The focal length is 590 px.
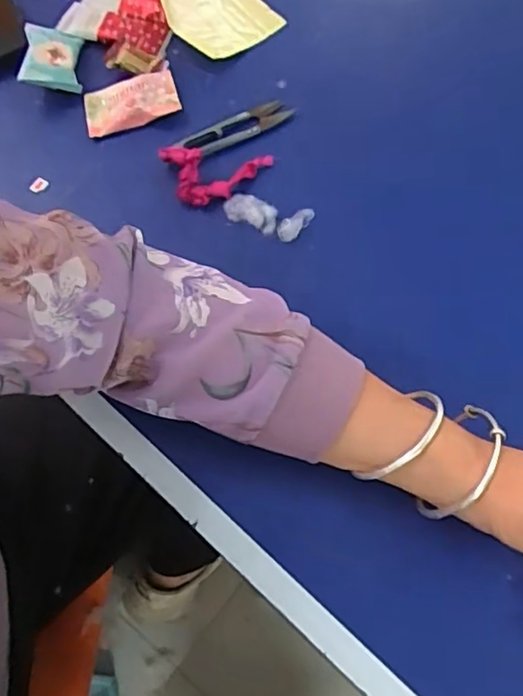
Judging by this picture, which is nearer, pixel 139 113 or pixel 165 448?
pixel 165 448

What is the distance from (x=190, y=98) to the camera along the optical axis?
0.469 meters

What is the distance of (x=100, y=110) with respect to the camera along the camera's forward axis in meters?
0.470

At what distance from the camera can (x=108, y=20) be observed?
1.588 feet

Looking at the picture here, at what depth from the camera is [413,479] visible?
0.335m

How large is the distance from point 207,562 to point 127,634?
20.5 cm

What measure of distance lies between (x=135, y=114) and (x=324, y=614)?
37.7 cm

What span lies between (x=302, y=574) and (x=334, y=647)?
4.2 centimetres

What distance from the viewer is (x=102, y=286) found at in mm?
321

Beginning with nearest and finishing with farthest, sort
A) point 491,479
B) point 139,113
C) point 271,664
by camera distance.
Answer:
point 491,479, point 139,113, point 271,664

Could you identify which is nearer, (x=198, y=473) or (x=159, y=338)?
(x=159, y=338)

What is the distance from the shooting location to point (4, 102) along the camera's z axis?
0.461 m

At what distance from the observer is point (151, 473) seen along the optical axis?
0.377m

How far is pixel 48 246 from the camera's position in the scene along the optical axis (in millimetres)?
300

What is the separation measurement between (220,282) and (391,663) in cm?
23.8

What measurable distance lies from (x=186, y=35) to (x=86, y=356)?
0.307 m

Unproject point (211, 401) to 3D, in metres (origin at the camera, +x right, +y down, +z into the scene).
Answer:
(-0.029, 0.031, 0.340)

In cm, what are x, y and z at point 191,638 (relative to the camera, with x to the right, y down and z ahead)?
(-9.8, 40.9, 83.5)

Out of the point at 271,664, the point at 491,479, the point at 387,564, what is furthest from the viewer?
the point at 271,664

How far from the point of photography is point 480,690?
0.333 m

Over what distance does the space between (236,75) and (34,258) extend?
27.2 centimetres

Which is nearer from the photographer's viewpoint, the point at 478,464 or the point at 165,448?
the point at 478,464

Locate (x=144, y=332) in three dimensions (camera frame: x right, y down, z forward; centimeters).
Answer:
(-6.5, -0.9, 32.9)
